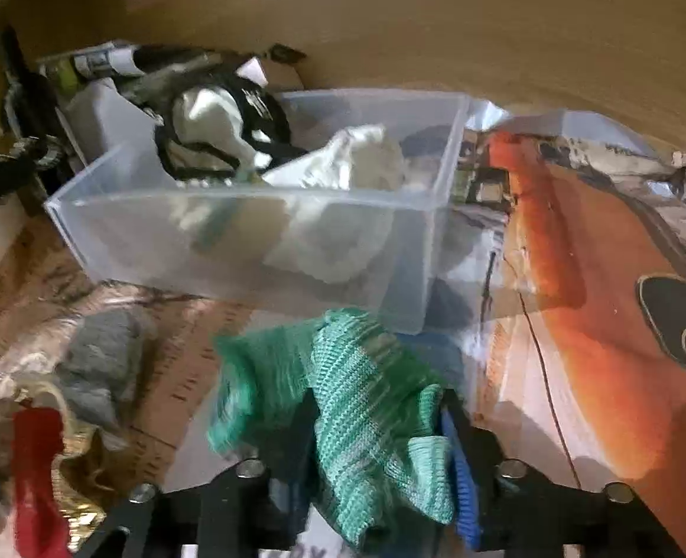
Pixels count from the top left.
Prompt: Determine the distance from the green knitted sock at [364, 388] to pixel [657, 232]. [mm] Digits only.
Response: 243

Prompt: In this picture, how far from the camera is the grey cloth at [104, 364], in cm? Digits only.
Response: 14.2

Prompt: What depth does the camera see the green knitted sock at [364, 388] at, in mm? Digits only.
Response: 101

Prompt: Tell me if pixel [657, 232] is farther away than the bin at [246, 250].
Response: Yes

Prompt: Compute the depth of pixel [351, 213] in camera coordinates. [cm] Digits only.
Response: 12.5

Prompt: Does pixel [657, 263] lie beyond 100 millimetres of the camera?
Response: Yes

